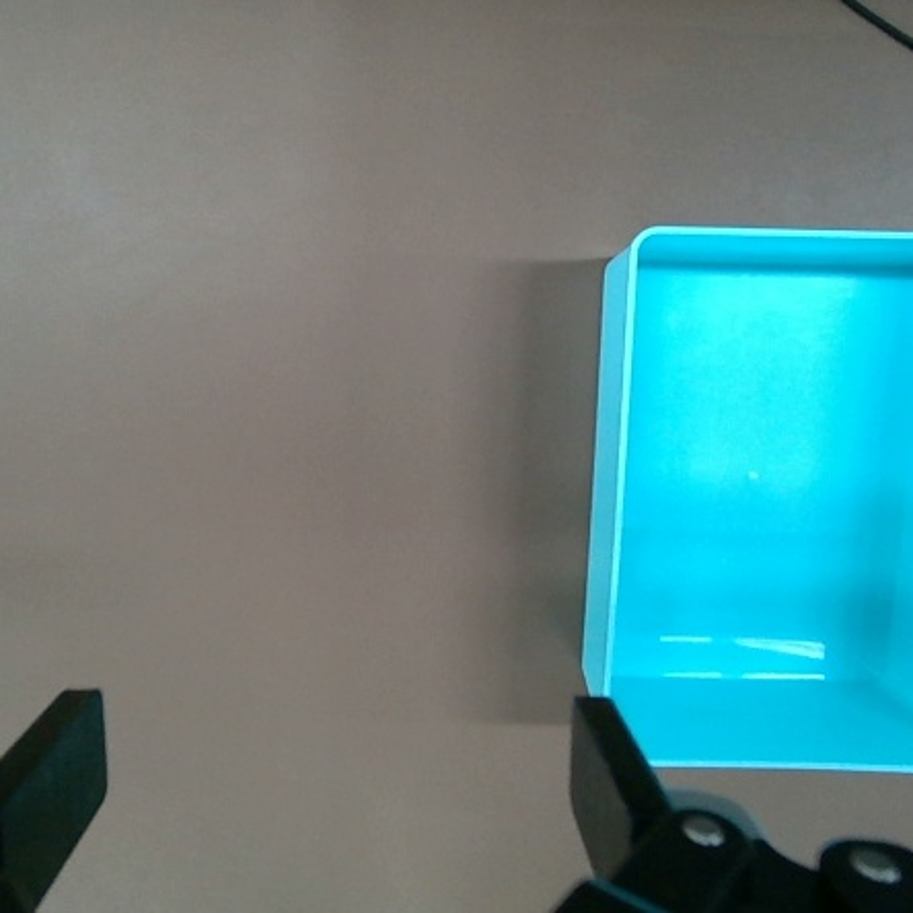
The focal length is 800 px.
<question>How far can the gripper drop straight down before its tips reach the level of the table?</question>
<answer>I'd estimate 40.0 cm.</answer>
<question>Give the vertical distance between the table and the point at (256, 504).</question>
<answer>Its height is 0.0 cm.</answer>
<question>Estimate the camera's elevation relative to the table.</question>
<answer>It's 55.4 cm up.</answer>
